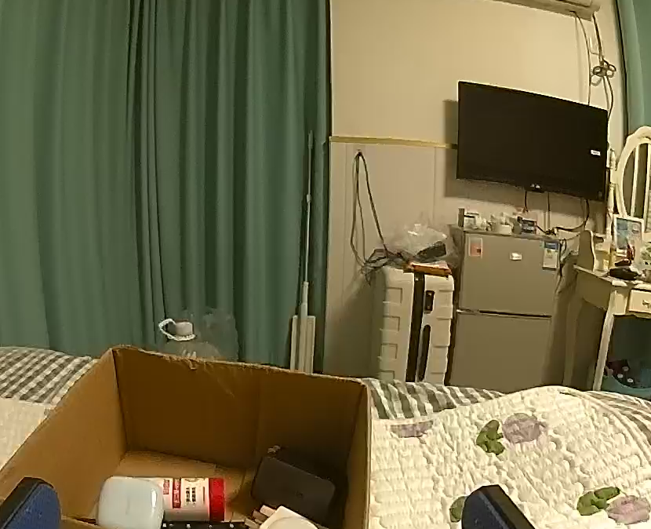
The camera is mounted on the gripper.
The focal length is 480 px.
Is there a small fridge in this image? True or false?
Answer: true
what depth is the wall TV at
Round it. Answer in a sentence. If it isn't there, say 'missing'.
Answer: The picture puts the wall TV at a depth of 1.9m.
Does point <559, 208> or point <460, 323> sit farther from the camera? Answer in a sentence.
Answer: Looking at point <559, 208> and point <460, 323>, the one further back is point <559, 208>.
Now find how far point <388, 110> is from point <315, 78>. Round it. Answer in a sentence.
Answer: The vector from point <315, 78> to point <388, 110> has a length of 0.4m.
